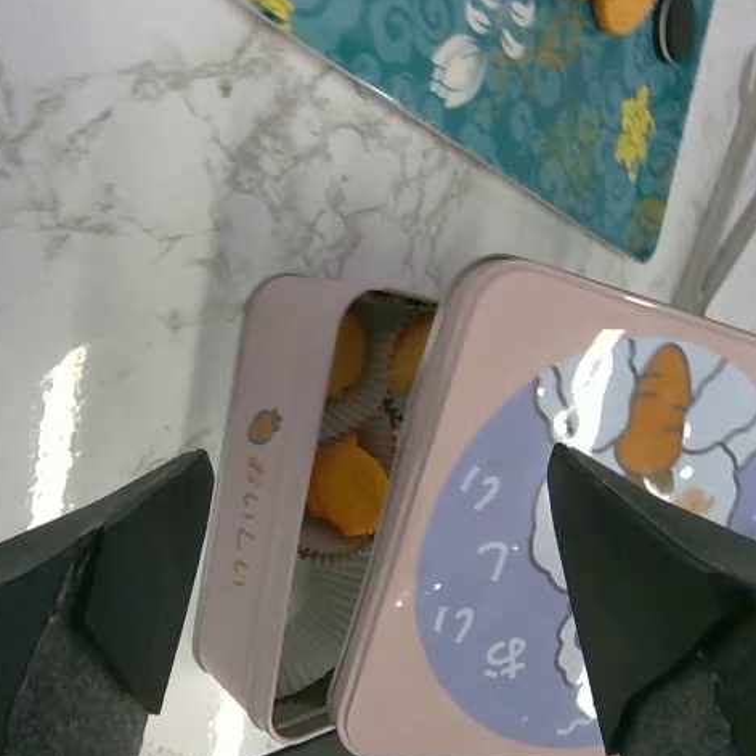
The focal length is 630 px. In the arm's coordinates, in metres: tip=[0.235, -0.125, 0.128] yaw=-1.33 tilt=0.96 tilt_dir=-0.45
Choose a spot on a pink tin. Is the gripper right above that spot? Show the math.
Pink tin: pixel (443, 660)
Going straight down, the gripper lands at: (160, 386)
Error right in the picture ≈ 0.050 m
Error up in the picture ≈ -0.089 m
Picture right, in the arm's axes = (cos(yaw), sin(yaw)) = (cos(-1.33), sin(-1.33)) = (0.238, -0.971)
Picture up, in the arm's axes = (-sin(yaw), cos(yaw)) = (0.971, 0.238)
Move = error right * picture right + error up * picture up = 0.050 * (0.238, -0.971) + (-0.089) * (0.971, 0.238) = (-0.075, -0.070) m
Goal = tip + move = (0.235, -0.125) + (-0.075, -0.070) = (0.160, -0.195) m
Length of the move = sqrt((-0.075)^2 + (-0.070)^2) = 0.103 m
Lined up (within 0.02 m)? 0.103 >= 0.02, so no
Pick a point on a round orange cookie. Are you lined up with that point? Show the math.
Round orange cookie: pixel (347, 493)
Going straight down, the gripper lands at: (160, 386)
Error right in the picture ≈ 0.068 m
Error up in the picture ≈ -0.053 m
Picture right, in the arm's axes = (cos(yaw), sin(yaw)) = (cos(-1.33), sin(-1.33)) = (0.238, -0.971)
Picture up, in the arm's axes = (-sin(yaw), cos(yaw)) = (0.971, 0.238)
Move = error right * picture right + error up * picture up = 0.068 * (0.238, -0.971) + (-0.053) * (0.971, 0.238) = (-0.035, -0.079) m
Goal = tip + move = (0.235, -0.125) + (-0.035, -0.079) = (0.200, -0.204) m
Length of the move = sqrt((-0.035)^2 + (-0.079)^2) = 0.086 m
Lined up (within 0.02 m)? 0.086 >= 0.02, so no
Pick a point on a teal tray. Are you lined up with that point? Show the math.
Teal tray: pixel (572, 108)
Going straight down, the gripper lands at: (160, 386)
Error right in the picture ≈ 0.266 m
Error up in the picture ≈ 0.137 m
Picture right, in the arm's axes = (cos(yaw), sin(yaw)) = (cos(-1.33), sin(-1.33)) = (0.238, -0.971)
Picture up, in the arm's axes = (-sin(yaw), cos(yaw)) = (0.971, 0.238)
Move = error right * picture right + error up * picture up = 0.266 * (0.238, -0.971) + 0.137 * (0.971, 0.238) = (0.196, -0.226) m
Goal = tip + move = (0.235, -0.125) + (0.196, -0.226) = (0.431, -0.351) m
Length of the move = sqrt(0.196^2 + (-0.226)^2) = 0.299 m
Lined up (within 0.02 m)? 0.299 >= 0.02, so no
